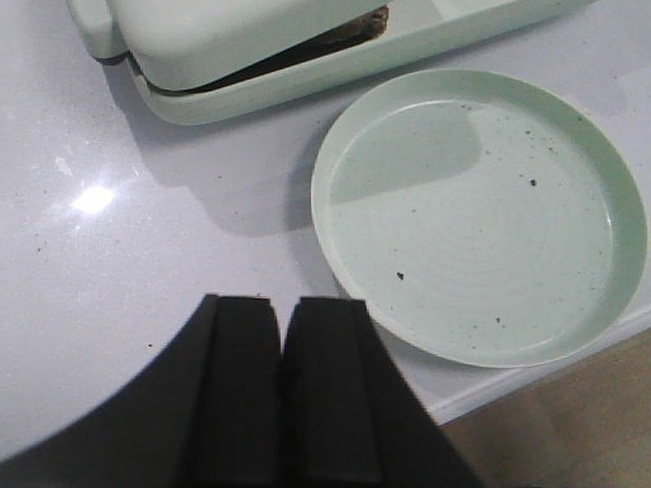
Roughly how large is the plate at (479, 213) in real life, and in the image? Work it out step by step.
Physical size ~ 18.3 cm
Opposite edges: (316, 163), (641, 272)
Apparent size = sqrt((641 - 316)**2 + (272 - 163)**2) = 343 px
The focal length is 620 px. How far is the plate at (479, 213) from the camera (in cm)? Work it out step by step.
Depth = focal length * physical size / apparent size = 620 * 18.3 / 343 = 33.1 cm
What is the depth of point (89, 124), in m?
0.390
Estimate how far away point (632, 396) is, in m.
1.033
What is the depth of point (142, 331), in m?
0.330
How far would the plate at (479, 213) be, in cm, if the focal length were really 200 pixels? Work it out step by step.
Depth = focal length * physical size / apparent size = 200 * 18.3 / 343 = 10.7 cm
